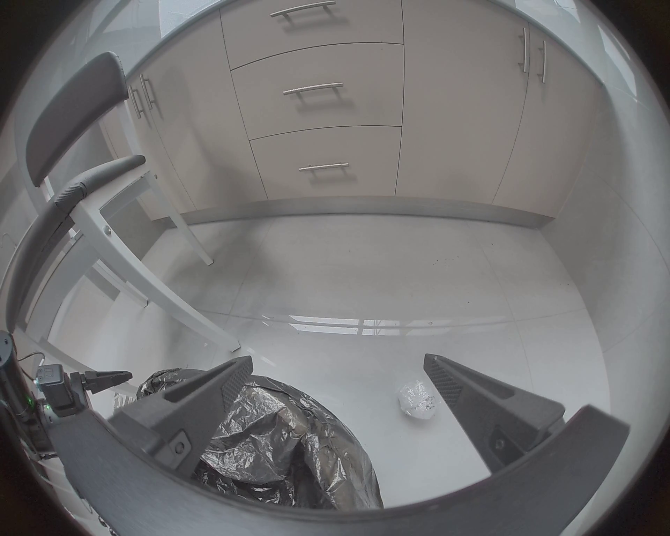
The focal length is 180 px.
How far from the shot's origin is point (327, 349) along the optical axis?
38.5 cm

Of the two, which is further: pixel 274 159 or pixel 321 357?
pixel 274 159

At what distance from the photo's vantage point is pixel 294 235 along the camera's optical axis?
25.79 inches

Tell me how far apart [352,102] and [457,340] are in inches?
25.46

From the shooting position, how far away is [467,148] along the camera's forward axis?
0.398 meters

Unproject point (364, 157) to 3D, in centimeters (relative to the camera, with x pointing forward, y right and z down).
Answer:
(48.3, 8.8, -32.7)

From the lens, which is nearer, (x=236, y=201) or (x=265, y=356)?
(x=265, y=356)

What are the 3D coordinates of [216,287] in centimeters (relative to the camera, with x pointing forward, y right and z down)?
(52.8, -38.9, 6.2)

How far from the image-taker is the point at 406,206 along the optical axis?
646mm

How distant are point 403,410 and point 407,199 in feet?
2.113

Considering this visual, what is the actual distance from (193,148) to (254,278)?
1.717ft

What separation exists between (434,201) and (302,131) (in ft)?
1.714

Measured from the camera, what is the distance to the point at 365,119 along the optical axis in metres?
0.395

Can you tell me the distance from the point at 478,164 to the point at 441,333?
1.703 feet

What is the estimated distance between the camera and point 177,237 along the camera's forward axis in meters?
0.764

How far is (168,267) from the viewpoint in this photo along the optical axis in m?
0.618

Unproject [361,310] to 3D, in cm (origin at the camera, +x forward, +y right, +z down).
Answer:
(44.0, 6.6, 10.5)

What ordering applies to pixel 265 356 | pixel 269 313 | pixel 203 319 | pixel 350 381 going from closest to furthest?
pixel 203 319 → pixel 350 381 → pixel 265 356 → pixel 269 313

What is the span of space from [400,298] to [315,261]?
0.275 meters

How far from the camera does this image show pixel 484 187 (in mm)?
476

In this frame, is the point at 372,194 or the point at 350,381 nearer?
the point at 350,381

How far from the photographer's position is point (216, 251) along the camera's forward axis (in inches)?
25.40

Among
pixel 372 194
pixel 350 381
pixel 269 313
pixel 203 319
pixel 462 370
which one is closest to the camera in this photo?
pixel 462 370
